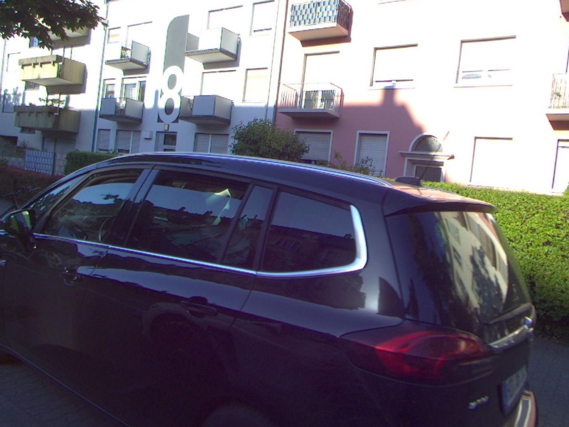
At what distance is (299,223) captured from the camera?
1904 mm

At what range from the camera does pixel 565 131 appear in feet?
37.1

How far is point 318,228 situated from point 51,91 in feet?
107

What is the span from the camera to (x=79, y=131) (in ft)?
90.4

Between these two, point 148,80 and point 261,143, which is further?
point 148,80

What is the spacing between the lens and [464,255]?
1.61 m

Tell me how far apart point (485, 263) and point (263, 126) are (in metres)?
13.8

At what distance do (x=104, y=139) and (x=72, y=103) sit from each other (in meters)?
4.13

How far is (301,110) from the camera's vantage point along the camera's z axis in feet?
52.8

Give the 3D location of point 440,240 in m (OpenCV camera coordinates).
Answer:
(0.61, 0.10, 1.64)

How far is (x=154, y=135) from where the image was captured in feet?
75.6

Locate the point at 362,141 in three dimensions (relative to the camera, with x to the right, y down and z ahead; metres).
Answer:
(2.85, -2.51, 15.55)

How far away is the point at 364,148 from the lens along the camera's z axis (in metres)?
15.5

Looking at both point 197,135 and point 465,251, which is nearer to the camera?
point 465,251

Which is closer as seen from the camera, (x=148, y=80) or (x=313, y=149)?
(x=313, y=149)

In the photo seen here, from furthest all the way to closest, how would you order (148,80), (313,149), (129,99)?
(129,99) > (148,80) > (313,149)

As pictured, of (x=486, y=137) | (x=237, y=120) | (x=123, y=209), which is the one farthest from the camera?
(x=237, y=120)

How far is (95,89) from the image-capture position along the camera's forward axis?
26.7 m

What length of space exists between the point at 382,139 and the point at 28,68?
77.6 feet

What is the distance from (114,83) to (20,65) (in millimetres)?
7453

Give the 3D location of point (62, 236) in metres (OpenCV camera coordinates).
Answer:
(-1.43, 0.14, 3.04)

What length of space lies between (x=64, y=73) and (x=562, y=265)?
28.1 metres

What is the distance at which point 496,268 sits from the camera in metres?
1.76
